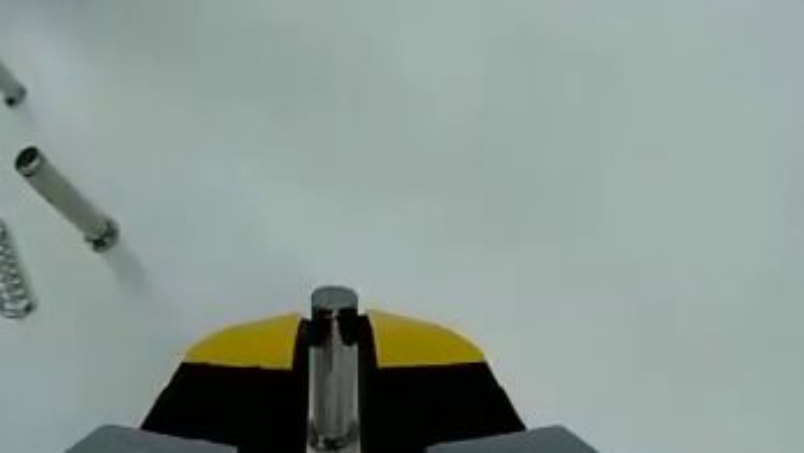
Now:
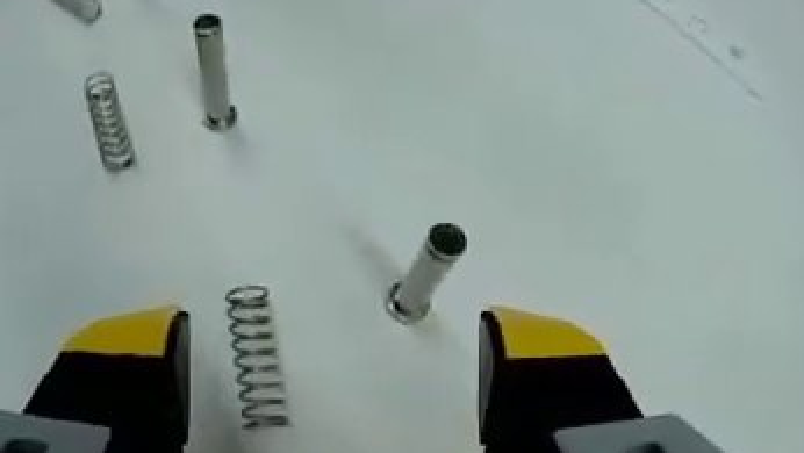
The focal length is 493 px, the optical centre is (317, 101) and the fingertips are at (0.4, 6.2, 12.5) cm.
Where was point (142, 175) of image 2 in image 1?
[41, 315]
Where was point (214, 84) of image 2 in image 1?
[75, 210]
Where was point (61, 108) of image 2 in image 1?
out of view
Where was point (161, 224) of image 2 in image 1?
[62, 358]
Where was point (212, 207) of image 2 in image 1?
[109, 335]
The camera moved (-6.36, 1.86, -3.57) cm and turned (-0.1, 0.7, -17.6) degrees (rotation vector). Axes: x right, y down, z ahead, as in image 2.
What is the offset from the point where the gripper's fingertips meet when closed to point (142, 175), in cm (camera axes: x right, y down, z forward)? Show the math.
Same point in image 1: (41, 315)
Lens distortion: too large to triangulate
Depth ≈ 20.7 cm
Right of the camera ≈ -7.7 cm
Down from the camera ≈ 3.3 cm
From the fingertips = (right, down, depth) − fingertips = (-7.7, 3.3, 20.7) − (0.4, 6.2, 12.5) = (-8.1, -2.9, 8.2) cm
Between the fingers? no
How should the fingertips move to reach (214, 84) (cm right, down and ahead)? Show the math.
Same point in image 1: (75, 210)
Lens distortion: too large to triangulate
Depth ≈ 20.8 cm
Right of the camera = (x − centre x) × depth / focal length = (214 − 317) × 20.8 / 493 = -4.3 cm
Down from the camera = (y − centre y) × depth / focal length = (84 − 101) × 20.8 / 493 = -0.7 cm
From the fingertips = (right, down, depth) − fingertips = (-4.3, -0.7, 20.8) − (0.4, 6.2, 12.5) = (-4.7, -6.9, 8.3) cm
Between the fingers? no
